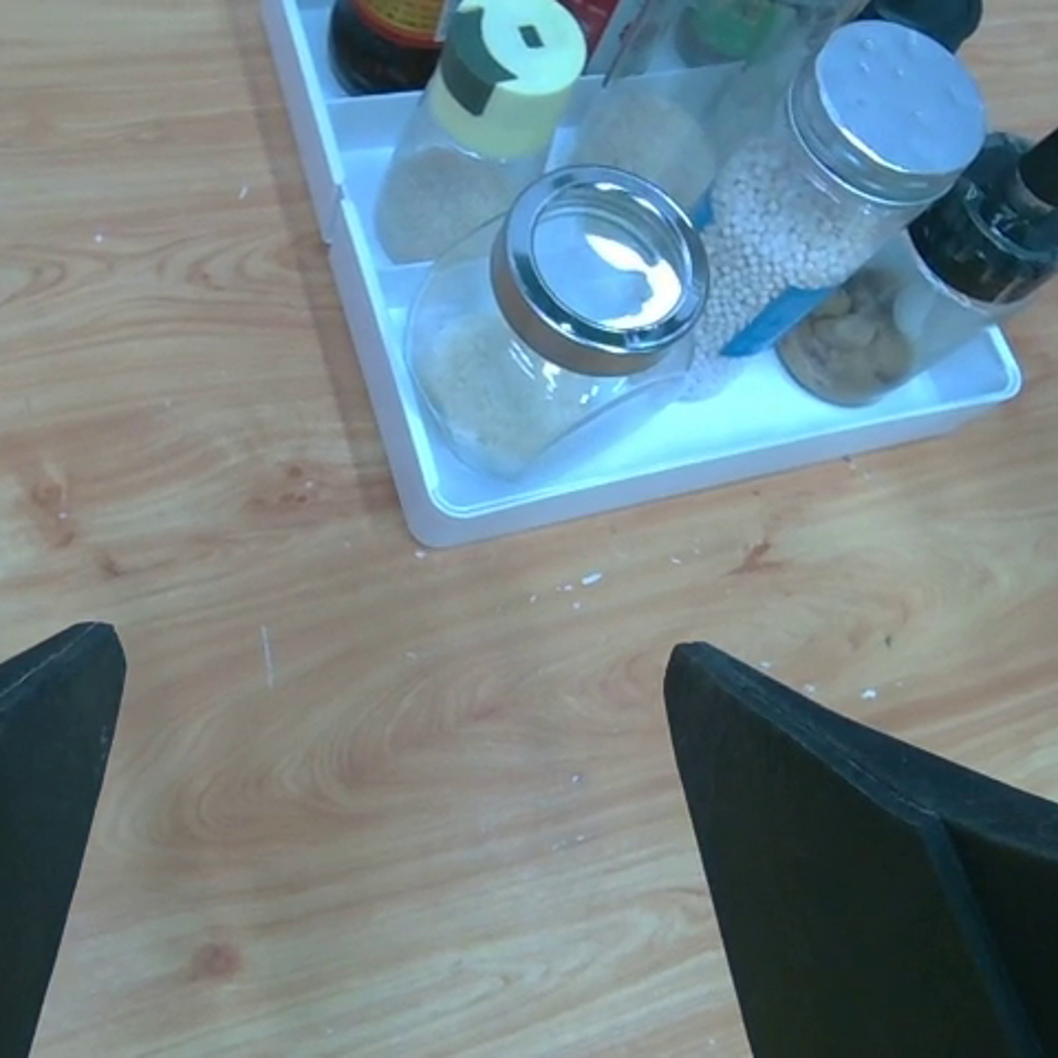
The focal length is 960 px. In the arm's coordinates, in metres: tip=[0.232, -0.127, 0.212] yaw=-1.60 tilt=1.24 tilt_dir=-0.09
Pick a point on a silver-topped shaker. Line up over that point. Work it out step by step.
Silver-topped shaker: at (865, 133)
Spot straight below the gripper: (293, 787)
Gap right in the image ≈ 0.142 m
Gap up in the image ≈ 0.171 m
Image right, in the arm's axes = (cos(yaw), sin(yaw)) = (cos(-1.60), sin(-1.60)) = (-0.029, -1.000)
Image up, in the arm's axes = (-sin(yaw), cos(yaw)) = (1.000, -0.029)
Move = gap right · image right + gap up · image up = 0.142 · (-0.029, -1.000) + 0.171 · (1.000, -0.029) = (0.167, -0.147) m
New position = tip + move = (0.232, -0.127) + (0.167, -0.147) = (0.399, -0.274) m
Length of the move = √(0.167² + (-0.147)²) = 0.222 m
Lined up to begin with (within 0.02 m)? 0.222 ≥ 0.02, so no
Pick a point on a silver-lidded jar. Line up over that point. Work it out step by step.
Silver-lidded jar: at (585, 283)
Spot straight below the gripper: (293, 787)
Gap right in the image ≈ 0.074 m
Gap up in the image ≈ 0.144 m
Image right, in the arm's axes = (cos(yaw), sin(yaw)) = (cos(-1.60), sin(-1.60)) = (-0.029, -1.000)
Image up, in the arm's axes = (-sin(yaw), cos(yaw)) = (1.000, -0.029)
Move = gap right · image right + gap up · image up = 0.074 · (-0.029, -1.000) + 0.144 · (1.000, -0.029) = (0.142, -0.078) m
New position = tip + move = (0.232, -0.127) + (0.142, -0.078) = (0.374, -0.205) m
Length of the move = √(0.142² + (-0.078)²) = 0.162 m
Lined up to begin with (within 0.02 m)? 0.162 ≥ 0.02, so no
